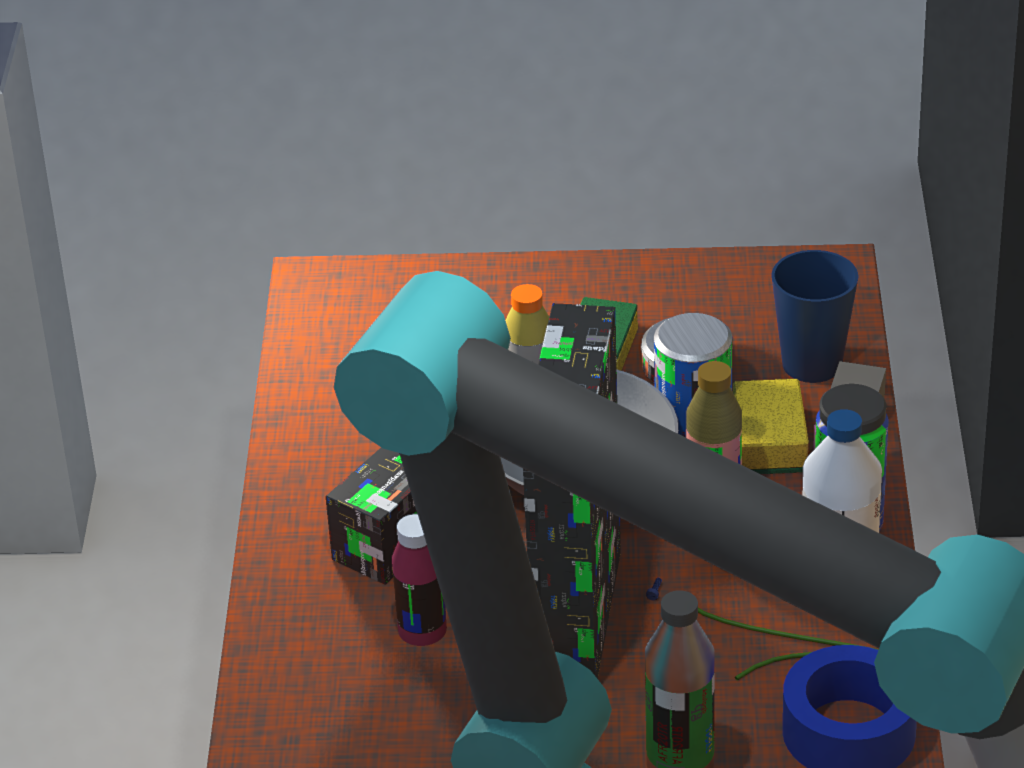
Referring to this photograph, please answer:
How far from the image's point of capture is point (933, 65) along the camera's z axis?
4.234 meters

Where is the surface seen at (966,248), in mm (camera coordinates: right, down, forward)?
(590, -176, 3879)

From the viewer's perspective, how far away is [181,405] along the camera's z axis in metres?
4.104

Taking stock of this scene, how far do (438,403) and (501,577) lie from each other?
0.624ft

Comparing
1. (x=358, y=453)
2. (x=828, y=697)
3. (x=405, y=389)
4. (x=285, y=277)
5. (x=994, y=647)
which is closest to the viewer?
(x=994, y=647)

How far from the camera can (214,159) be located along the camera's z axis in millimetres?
4571

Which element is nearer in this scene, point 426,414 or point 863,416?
point 426,414

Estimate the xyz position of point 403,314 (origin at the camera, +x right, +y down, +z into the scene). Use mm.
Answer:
(-80, -51, 2191)

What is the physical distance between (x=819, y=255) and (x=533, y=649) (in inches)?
28.82

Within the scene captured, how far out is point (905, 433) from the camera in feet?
13.114

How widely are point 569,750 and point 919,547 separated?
4.989 feet

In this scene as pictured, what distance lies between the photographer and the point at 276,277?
10.200 ft

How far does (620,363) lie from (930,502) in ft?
3.430

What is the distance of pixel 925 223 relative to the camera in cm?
436.9

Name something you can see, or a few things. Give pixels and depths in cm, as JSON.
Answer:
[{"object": "cup", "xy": [813, 312], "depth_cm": 287.0}]

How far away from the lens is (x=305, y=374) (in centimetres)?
298.0

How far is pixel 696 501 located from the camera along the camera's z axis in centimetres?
211.6

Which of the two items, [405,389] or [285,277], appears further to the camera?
[285,277]
